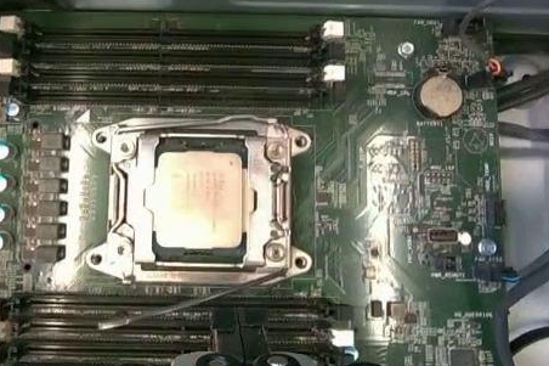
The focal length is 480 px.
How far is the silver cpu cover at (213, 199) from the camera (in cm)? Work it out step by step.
True size ~ 8.2 cm
Endpoints: (109, 201), (289, 199)
Size in the image = sqrt((289 - 109)**2 + (201 - 199)**2) = 180 px
Distance = focal length * true size / size in the image = 480 * 8.2 / 180 = 21.9 cm
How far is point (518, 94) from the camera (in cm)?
24.3
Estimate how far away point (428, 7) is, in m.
0.231
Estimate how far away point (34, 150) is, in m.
0.227
